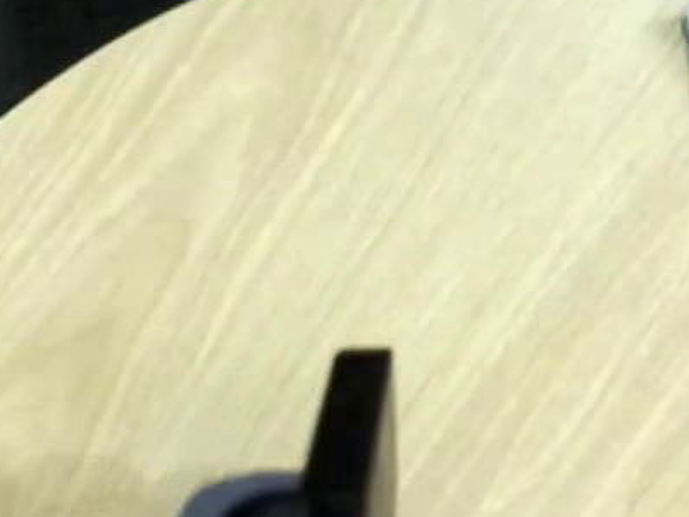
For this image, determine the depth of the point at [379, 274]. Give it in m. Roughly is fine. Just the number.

0.61

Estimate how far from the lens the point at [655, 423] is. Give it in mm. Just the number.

623

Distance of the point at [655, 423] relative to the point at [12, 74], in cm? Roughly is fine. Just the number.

91

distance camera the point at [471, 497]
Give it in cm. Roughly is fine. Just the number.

63

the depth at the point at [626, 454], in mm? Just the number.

627

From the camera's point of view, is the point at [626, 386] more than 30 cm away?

yes

